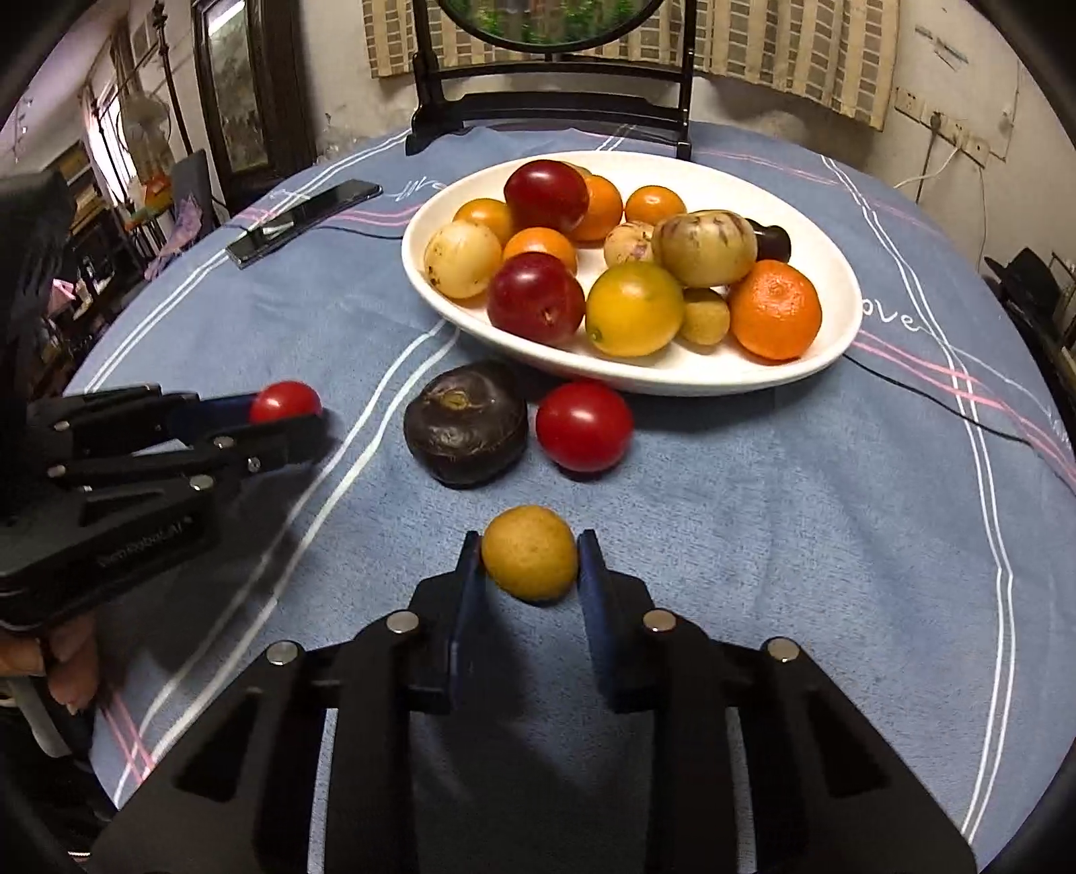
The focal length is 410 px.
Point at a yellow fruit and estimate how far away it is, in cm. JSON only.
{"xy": [528, 547], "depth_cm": 10.7}
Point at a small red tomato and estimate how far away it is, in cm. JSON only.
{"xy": [584, 426], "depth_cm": 12.9}
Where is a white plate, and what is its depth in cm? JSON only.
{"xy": [666, 380], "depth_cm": 12.4}
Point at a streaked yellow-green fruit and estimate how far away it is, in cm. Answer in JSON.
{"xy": [711, 247], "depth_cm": 13.3}
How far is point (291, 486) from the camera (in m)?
0.146
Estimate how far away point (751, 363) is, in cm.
16.2
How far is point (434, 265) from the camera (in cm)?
16.8
